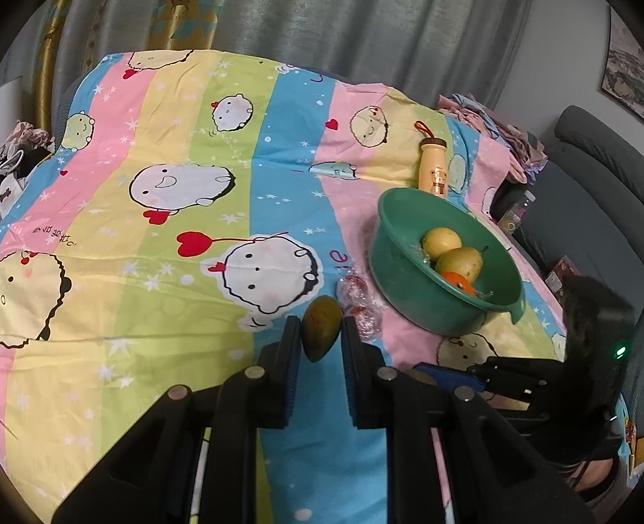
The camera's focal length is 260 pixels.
Q: In this picture, how far from the camera is the spot at (x=152, y=125)?
a) 34.0 centimeters
b) 19.1 centimeters
A: a) 34.0 centimeters
Q: Find the real distance, not the image one, between the spot at (x=247, y=170) and the spot at (x=187, y=84).
a) 22.0 centimeters
b) 31.8 centimeters
A: a) 22.0 centimeters
Q: What's the camera's distance to the spot at (x=187, y=84)?
a) 21.1 centimeters
b) 33.4 centimeters
c) 52.6 centimeters
A: b) 33.4 centimeters
Q: I need to know: is the spot at (x=247, y=170) over 20 centimeters from the camera?
a) Yes
b) No
A: a) Yes
